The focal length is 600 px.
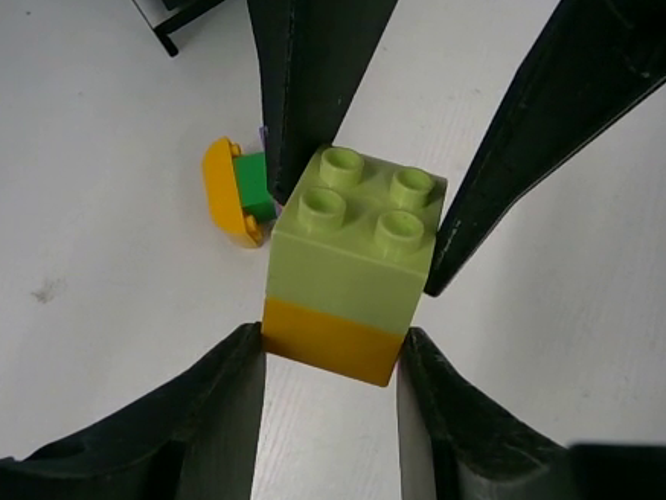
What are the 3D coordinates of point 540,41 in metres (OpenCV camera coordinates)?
(0.031, -0.031, 0.088)

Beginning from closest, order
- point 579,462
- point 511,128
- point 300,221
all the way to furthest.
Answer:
point 579,462 → point 511,128 → point 300,221

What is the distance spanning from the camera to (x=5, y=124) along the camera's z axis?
422 millimetres

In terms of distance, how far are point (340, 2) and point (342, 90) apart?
0.02m

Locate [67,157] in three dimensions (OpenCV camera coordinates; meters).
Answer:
(-0.179, -0.062, 0.408)

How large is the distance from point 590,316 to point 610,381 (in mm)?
38

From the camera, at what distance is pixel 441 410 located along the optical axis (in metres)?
0.09

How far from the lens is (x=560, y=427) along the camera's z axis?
1.057 ft

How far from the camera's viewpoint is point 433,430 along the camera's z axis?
0.268 feet

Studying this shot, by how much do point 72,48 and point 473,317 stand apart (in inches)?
13.23

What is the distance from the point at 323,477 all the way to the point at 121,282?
0.572 feet

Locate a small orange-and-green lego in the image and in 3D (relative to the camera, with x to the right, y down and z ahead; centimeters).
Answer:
(235, 189), at (-5.7, -3.5, 35.1)

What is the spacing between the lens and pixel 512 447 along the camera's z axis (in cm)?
7.5

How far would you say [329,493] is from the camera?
32.8cm

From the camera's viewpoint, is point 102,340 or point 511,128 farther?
point 102,340

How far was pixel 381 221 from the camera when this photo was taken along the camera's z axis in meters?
0.12

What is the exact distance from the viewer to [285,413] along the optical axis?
1.126ft

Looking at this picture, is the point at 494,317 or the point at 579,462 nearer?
the point at 579,462
